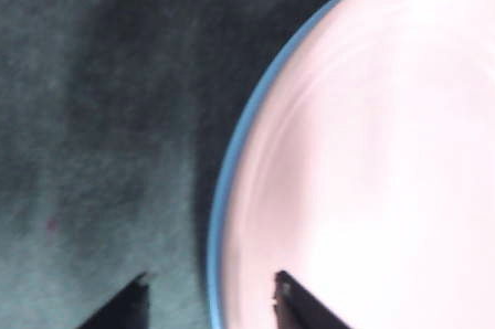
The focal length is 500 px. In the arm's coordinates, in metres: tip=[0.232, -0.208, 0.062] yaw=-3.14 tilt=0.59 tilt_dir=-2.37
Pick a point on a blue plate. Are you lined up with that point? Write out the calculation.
Blue plate: at (219, 202)
Spot straight below the gripper: (163, 266)
Error right in the image ≈ 0.008 m
Error up in the image ≈ 0.020 m
Image right, in the arm's axes = (cos(yaw), sin(yaw)) = (cos(-3.14), sin(-3.14)) = (-1.000, -0.002)
Image up, in the arm's axes = (-sin(yaw), cos(yaw)) = (0.002, -1.000)
Move = error right · image right + error up · image up = 0.008 · (-1.000, -0.002) + 0.020 · (0.002, -1.000) = (-0.008, -0.020) m
New position = tip + move = (0.232, -0.208) + (-0.008, -0.020) = (0.224, -0.228) m
Length of the move = √((-0.008)² + (-0.020)²) = 0.022 m
Lined up (within 0.02 m)? 0.022 ≥ 0.02, so no
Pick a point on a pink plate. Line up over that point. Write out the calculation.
Pink plate: at (404, 180)
Spot straight below the gripper: (163, 266)
Error right in the image ≈ 0.091 m
Error up in the image ≈ 0.027 m
Image right, in the arm's axes = (cos(yaw), sin(yaw)) = (cos(-3.14), sin(-3.14)) = (-1.000, -0.002)
Image up, in the arm's axes = (-sin(yaw), cos(yaw)) = (0.002, -1.000)
Move = error right · image right + error up · image up = 0.091 · (-1.000, -0.002) + 0.027 · (0.002, -1.000) = (-0.091, -0.027) m
New position = tip + move = (0.232, -0.208) + (-0.091, -0.027) = (0.141, -0.235) m
Length of the move = √((-0.091)² + (-0.027)²) = 0.095 m
Already lined up (within 0.02 m)? 0.095 ≥ 0.02, so no
